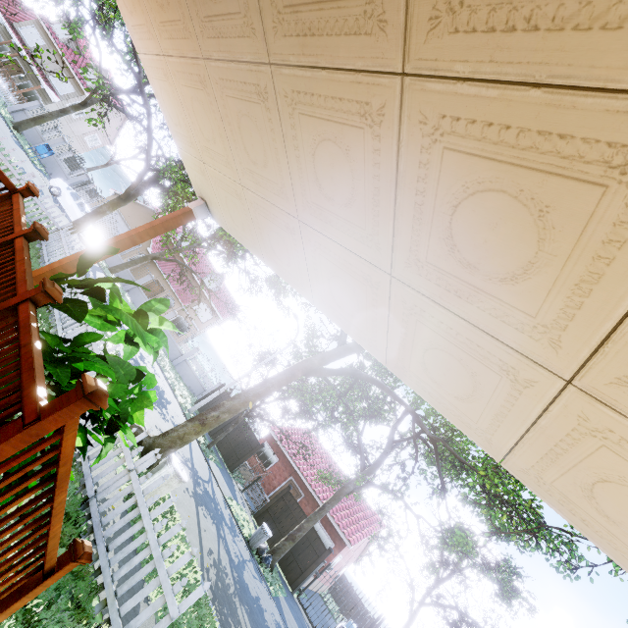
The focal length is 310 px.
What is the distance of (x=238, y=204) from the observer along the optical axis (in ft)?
11.5

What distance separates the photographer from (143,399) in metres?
3.31

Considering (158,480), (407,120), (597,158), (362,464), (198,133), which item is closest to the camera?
(597,158)

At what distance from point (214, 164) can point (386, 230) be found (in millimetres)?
2576

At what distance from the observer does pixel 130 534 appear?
4.14m

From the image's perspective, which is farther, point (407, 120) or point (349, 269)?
point (349, 269)

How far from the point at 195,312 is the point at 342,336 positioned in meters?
30.7

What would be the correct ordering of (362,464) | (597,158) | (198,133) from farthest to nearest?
1. (362,464)
2. (198,133)
3. (597,158)

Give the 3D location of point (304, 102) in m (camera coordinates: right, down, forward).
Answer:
(-0.05, -1.18, 1.75)

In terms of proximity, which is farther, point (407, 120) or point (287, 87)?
point (287, 87)

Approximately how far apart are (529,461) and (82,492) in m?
5.94

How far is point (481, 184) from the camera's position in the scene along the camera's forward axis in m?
1.19

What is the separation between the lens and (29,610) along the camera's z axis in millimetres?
2838

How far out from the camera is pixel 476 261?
138 centimetres

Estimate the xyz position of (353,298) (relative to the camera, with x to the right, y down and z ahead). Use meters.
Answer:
(0.31, -0.12, 2.47)

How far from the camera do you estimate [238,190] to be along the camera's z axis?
328 cm

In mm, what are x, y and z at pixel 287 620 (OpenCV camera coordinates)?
(-999, 11780, 12062)

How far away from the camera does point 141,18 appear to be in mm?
2992

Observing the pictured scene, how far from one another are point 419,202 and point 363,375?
9.13 meters

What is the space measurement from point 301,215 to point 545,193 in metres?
1.70

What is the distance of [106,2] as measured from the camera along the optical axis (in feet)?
58.0

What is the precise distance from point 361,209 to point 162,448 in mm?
8590

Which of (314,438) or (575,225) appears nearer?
(575,225)
